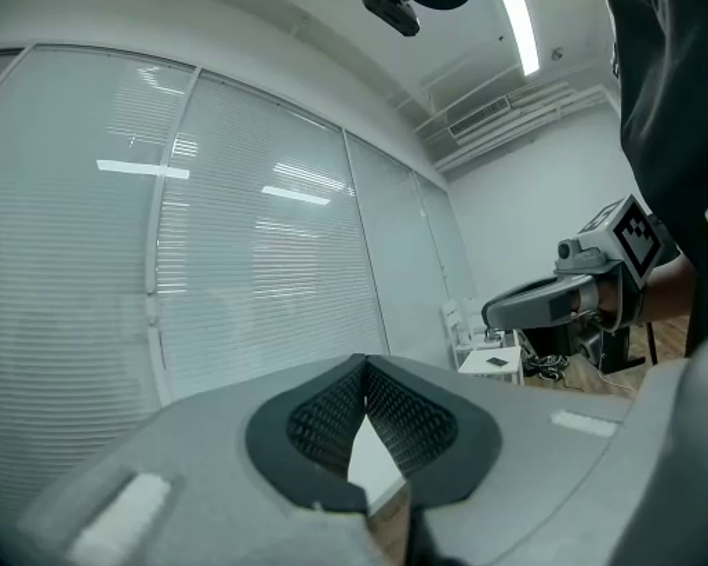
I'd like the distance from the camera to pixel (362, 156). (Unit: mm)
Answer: ~1529 mm
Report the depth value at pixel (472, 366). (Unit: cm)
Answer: ~130.0 cm
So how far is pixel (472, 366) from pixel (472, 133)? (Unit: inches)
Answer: ~112.9 in
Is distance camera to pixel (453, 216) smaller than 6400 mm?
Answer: yes
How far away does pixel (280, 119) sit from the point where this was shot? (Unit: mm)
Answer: ~1037 mm
